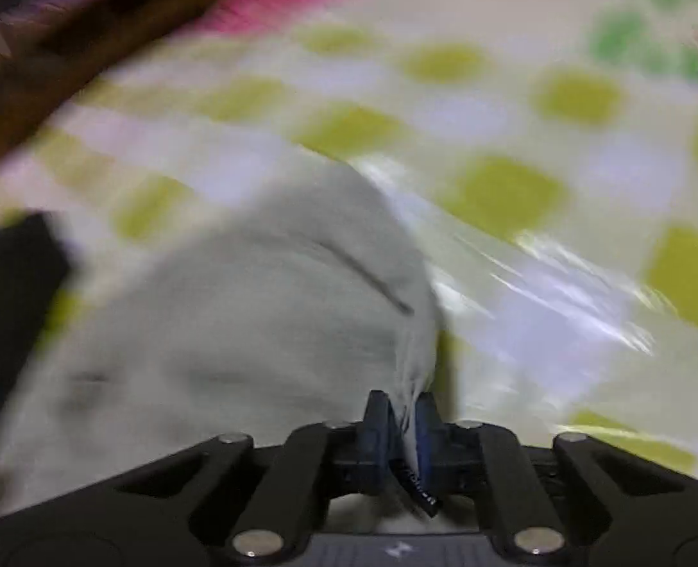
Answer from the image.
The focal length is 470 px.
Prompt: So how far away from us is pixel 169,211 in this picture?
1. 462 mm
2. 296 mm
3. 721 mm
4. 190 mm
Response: 2.

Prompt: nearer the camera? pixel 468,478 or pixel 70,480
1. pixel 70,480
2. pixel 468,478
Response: 2.

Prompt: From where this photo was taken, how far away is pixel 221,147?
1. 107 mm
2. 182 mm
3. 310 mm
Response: 3.

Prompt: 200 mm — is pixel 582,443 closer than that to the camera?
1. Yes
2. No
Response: 1.

